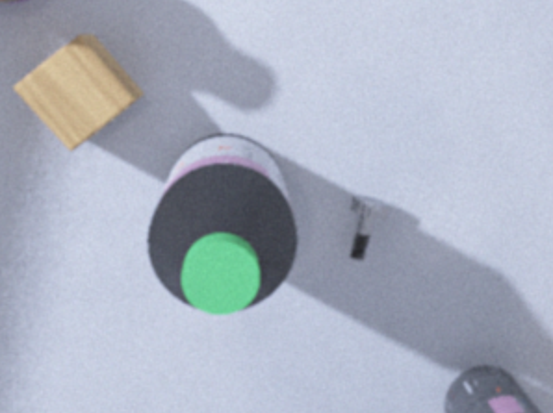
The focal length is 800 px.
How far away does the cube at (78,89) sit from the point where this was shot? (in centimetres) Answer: Depth: 43.2 centimetres.
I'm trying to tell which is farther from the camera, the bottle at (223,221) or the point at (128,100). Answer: It's the point at (128,100).
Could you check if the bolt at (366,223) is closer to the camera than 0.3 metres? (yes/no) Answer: No.
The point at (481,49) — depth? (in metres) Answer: Roughly 0.481 metres.
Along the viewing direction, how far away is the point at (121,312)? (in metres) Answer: 0.507 metres or so.
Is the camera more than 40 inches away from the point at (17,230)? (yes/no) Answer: No.
